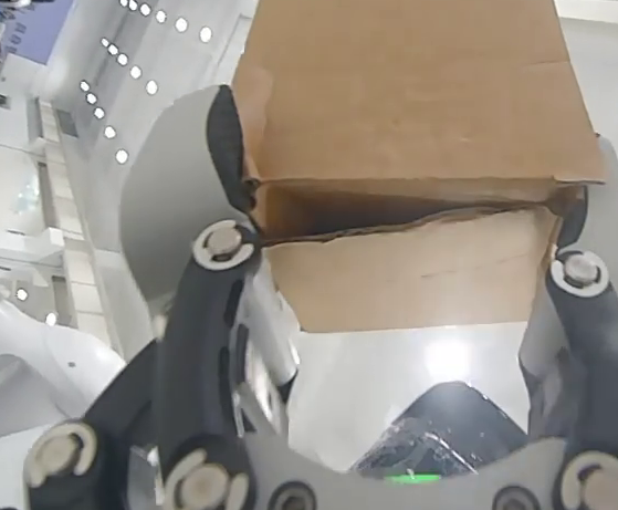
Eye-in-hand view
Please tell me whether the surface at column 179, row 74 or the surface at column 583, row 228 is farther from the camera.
surface at column 179, row 74

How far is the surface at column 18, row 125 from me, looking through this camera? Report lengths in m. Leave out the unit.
8.347

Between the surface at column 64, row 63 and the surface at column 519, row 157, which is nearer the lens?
surface at column 519, row 157

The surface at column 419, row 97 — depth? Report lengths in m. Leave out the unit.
0.109

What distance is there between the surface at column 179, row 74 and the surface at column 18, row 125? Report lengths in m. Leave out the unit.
2.545

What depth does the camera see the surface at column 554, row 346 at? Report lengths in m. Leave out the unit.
0.085

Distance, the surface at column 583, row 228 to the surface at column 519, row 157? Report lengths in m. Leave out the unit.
0.018

